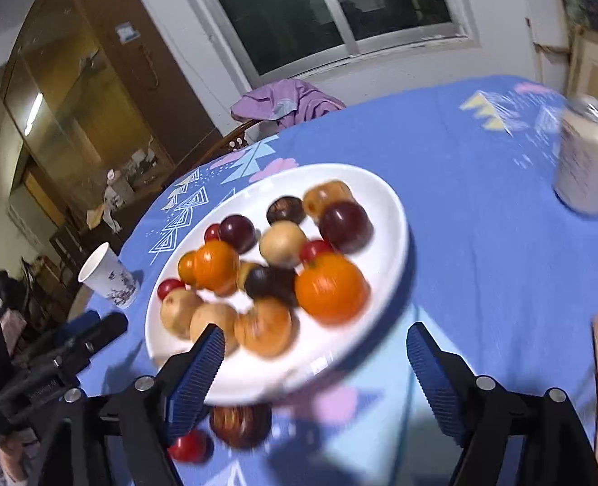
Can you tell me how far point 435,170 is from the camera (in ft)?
0.861

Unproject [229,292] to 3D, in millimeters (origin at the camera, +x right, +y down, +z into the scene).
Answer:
(-66, 46, 253)

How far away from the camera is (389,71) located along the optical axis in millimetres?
1027

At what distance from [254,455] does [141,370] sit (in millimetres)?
175

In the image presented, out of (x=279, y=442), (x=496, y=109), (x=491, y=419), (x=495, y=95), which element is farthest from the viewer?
(x=495, y=95)

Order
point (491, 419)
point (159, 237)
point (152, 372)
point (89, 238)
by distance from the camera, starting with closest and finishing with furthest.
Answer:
point (491, 419) < point (152, 372) < point (159, 237) < point (89, 238)

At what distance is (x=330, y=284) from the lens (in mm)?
163

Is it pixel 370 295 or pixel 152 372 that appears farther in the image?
pixel 152 372

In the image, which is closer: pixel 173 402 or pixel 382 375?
pixel 173 402

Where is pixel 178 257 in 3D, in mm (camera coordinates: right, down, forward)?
(-141, 16, 303)

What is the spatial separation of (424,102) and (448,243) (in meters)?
0.305

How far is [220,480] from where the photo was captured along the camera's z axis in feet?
0.447

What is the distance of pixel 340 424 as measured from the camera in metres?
0.140

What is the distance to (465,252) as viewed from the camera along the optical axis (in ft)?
0.600

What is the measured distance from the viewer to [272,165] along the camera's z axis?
43.7cm

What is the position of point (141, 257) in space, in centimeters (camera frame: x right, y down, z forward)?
(-28.2, 2.3, 44.4)

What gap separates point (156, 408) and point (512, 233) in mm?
243

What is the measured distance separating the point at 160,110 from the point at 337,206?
120.4cm

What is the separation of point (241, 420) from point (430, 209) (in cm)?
22.5

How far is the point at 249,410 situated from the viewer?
15.1 centimetres

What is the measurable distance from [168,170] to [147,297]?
931mm

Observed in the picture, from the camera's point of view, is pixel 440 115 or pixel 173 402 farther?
pixel 440 115

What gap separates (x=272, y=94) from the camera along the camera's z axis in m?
0.977
